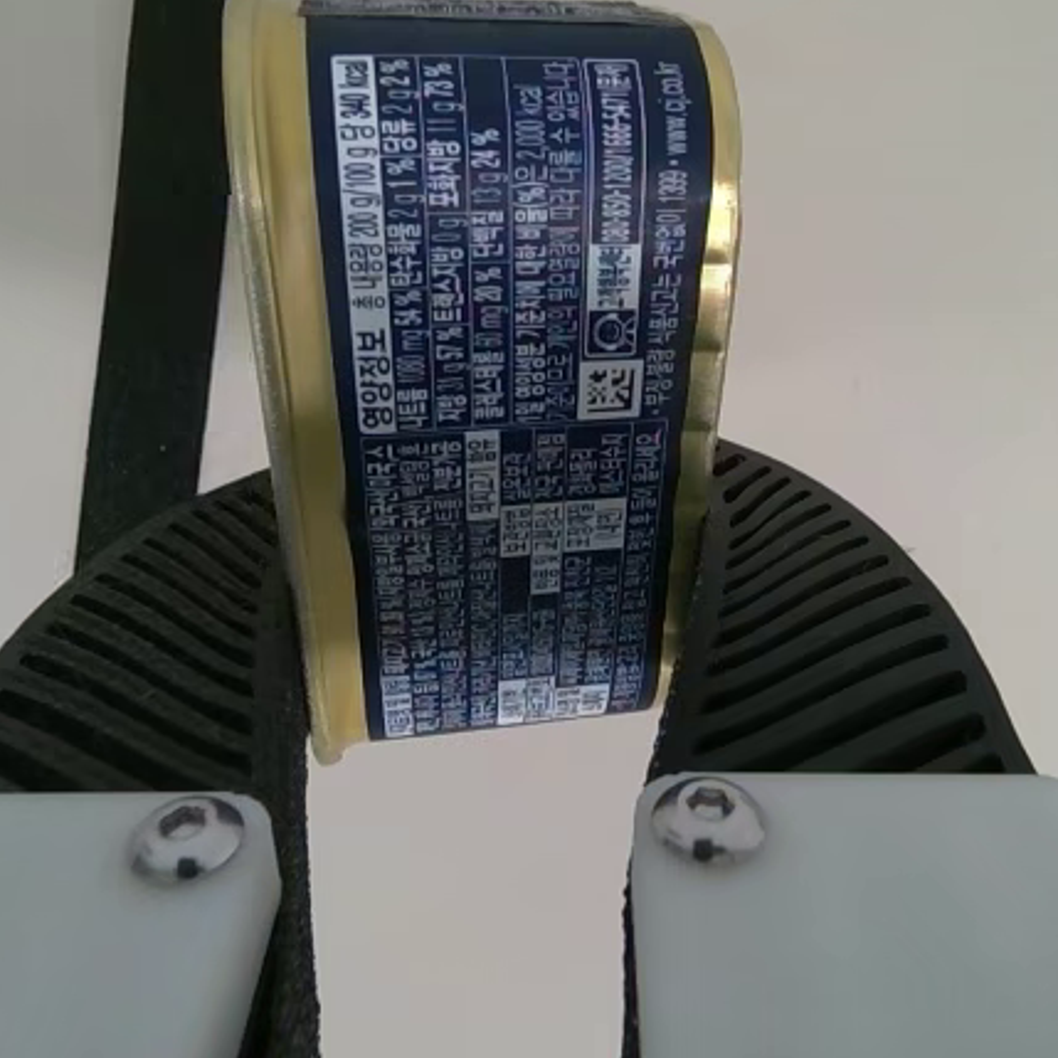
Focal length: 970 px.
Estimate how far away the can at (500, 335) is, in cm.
9.0
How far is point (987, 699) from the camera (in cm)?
8.1
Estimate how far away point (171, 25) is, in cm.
22.2
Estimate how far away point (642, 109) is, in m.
0.085
